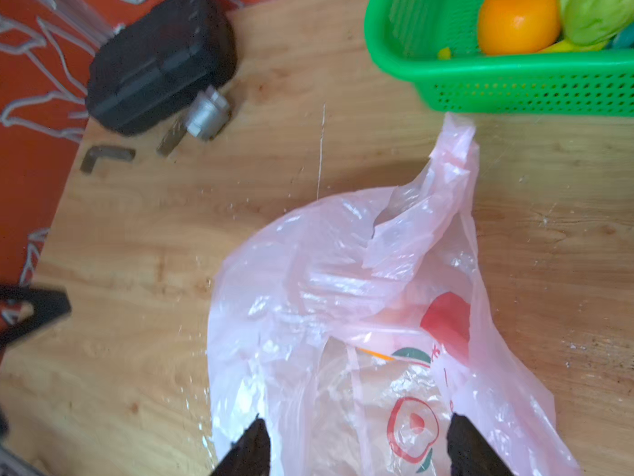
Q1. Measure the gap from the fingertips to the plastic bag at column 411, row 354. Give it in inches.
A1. 5.8

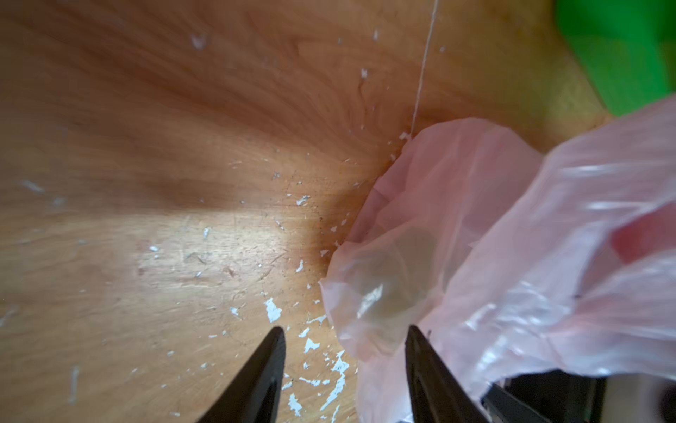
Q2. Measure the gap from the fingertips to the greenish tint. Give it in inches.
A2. 12.6

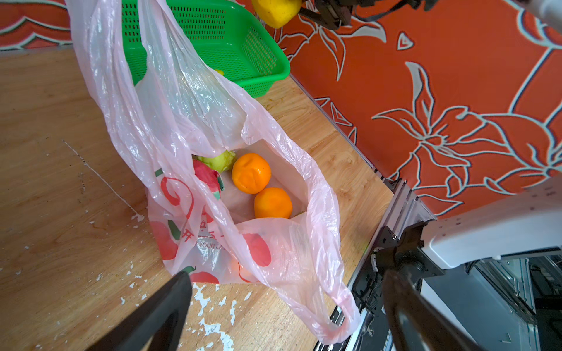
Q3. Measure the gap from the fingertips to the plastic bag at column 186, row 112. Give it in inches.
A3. 9.6

